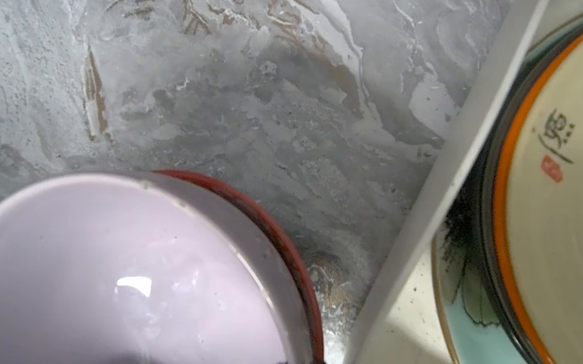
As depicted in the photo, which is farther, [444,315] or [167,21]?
[167,21]

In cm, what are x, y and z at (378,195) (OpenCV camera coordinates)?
(4.4, 0.6, 17.3)

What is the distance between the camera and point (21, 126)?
8.20 inches

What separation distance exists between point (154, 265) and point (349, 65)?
0.129 metres

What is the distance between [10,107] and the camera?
211 millimetres

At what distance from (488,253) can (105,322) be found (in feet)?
0.472

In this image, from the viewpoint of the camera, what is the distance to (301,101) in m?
0.183

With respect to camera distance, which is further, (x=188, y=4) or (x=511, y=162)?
(x=188, y=4)

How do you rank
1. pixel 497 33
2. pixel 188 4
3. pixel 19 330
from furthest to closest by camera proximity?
1. pixel 188 4
2. pixel 497 33
3. pixel 19 330

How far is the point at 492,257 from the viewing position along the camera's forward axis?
0.123 meters

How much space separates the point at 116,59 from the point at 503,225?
0.685ft

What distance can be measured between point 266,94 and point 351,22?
5.8cm

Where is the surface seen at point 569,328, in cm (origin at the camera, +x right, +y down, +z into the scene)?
(9.5, 4.7, 11.5)

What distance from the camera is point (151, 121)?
19.6 centimetres

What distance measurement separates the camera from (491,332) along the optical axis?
0.443ft

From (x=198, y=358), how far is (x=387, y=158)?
11.9 centimetres

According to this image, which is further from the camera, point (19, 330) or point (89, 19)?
point (89, 19)

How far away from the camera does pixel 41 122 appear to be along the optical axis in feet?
0.677

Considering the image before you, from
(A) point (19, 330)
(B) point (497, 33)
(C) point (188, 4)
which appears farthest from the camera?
(C) point (188, 4)

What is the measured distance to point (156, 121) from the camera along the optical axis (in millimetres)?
195

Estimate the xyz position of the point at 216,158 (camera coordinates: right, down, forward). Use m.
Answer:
(-0.040, -0.012, 0.188)

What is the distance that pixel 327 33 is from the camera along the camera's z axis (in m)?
0.184

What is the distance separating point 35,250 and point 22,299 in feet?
0.056
